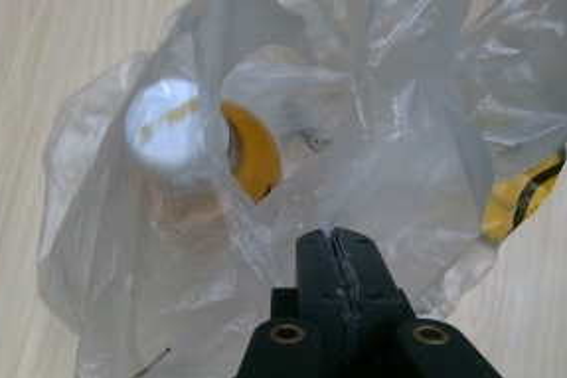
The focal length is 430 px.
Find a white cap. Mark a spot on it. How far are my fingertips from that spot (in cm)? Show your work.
Where the fingertips would meet: pixel (330, 266), depth ≈ 11.4 cm
White cap: pixel (164, 133), depth ≈ 12.5 cm
Ahead = object depth - fingertip depth = 12.5 - 11.4 = 1.1 cm
Right of the fingertips ≈ -4.7 cm
Down from the fingertips ≈ -3.8 cm
Distance = sqrt(ahead^2 + right^2 + down^2) = sqrt(1.1^2 + (-4.7)^2 + (-3.8)^2) = 6.1 cm
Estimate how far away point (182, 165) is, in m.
0.13
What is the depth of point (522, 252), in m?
0.28
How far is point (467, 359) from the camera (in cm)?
6.8
